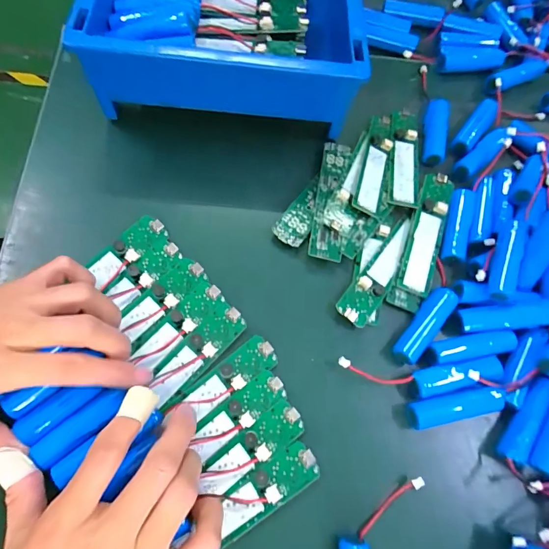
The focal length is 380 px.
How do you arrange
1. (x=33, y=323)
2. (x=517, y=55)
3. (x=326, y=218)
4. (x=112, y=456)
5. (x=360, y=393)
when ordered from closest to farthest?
(x=112, y=456) → (x=33, y=323) → (x=360, y=393) → (x=326, y=218) → (x=517, y=55)

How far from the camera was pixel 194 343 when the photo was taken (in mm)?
278

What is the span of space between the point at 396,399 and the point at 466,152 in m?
0.24

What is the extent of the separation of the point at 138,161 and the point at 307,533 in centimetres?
32.0

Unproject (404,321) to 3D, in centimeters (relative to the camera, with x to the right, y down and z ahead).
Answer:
(10.3, 3.7, 30.4)

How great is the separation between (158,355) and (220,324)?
4.8cm

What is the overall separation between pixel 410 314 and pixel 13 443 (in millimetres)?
285

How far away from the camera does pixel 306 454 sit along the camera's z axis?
255 mm

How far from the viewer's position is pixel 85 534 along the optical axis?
0.19m

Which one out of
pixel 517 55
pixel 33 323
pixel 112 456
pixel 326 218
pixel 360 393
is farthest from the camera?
pixel 517 55

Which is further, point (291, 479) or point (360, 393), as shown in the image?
point (360, 393)

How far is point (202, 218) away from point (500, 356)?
0.26 meters

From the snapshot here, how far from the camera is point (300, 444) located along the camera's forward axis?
263mm

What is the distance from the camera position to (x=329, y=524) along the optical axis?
256 mm

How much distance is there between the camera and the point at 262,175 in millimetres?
349

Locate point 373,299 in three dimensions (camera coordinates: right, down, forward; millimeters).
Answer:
(78, 19, 302)

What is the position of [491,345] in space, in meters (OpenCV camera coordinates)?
(0.163, 0.054, 0.290)

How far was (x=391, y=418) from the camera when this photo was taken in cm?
28.3

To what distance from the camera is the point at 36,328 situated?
228mm

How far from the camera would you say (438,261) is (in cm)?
31.9

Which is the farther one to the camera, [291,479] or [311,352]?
[311,352]

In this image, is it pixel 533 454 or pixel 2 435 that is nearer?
pixel 2 435

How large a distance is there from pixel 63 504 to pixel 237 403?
0.370ft
